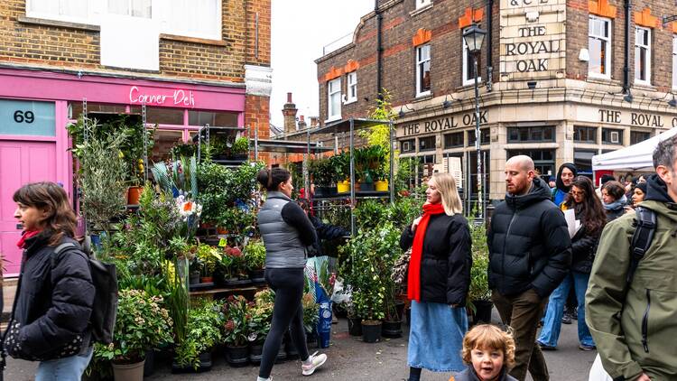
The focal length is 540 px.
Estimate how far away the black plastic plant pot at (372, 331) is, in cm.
647.3
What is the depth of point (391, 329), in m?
6.684
